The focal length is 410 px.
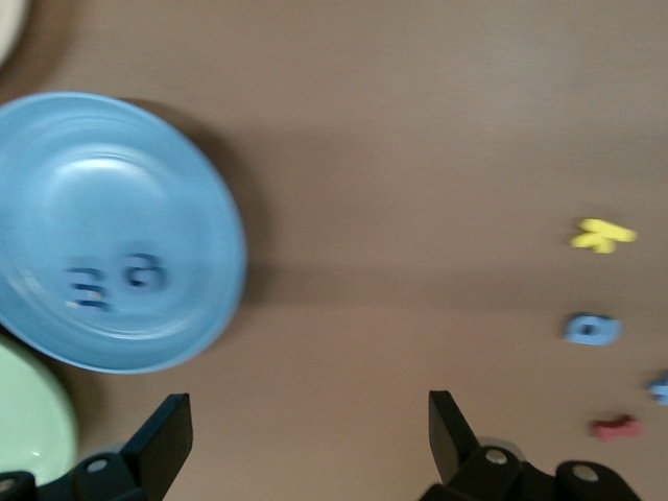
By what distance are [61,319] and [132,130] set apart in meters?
0.157

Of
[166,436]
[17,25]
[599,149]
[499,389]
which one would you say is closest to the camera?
[166,436]

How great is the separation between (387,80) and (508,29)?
0.260 ft

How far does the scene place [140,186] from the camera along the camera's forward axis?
0.278 metres

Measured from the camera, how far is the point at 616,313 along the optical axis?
306mm

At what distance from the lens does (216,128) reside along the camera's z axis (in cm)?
27.1

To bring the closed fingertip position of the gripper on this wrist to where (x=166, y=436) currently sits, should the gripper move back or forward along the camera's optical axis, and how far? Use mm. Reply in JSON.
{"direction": "back", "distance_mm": 37}

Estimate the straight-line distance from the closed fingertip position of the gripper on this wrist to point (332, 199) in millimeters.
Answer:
154

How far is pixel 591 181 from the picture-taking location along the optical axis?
27.5 centimetres

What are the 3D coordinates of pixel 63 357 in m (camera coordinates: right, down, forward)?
(-0.205, 0.079, 0.300)

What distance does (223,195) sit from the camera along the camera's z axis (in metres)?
0.262

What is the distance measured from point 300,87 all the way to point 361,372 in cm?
22.0

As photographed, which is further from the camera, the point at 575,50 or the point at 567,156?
the point at 567,156

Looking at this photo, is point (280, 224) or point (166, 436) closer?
point (166, 436)

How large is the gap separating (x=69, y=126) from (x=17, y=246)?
0.101 meters

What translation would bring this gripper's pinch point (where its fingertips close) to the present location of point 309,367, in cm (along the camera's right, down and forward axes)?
(-1.1, 3.5, 16.5)

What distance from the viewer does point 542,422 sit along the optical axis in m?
0.340

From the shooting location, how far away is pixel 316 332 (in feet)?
1.044

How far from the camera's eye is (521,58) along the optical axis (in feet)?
0.827

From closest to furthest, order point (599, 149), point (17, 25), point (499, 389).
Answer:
point (17, 25) → point (599, 149) → point (499, 389)

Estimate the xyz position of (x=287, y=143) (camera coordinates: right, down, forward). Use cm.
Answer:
(-3.3, -7.3, 27.3)

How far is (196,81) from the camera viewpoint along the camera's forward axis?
262 mm

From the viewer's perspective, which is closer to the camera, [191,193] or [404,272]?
[191,193]

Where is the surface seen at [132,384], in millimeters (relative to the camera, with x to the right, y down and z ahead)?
(-173, 112, 339)

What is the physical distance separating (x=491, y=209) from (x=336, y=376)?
6.98 inches

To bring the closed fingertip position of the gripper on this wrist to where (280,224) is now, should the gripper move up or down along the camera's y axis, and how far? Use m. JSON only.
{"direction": "up", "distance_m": 0.079}

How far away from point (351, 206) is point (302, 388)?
0.522 feet
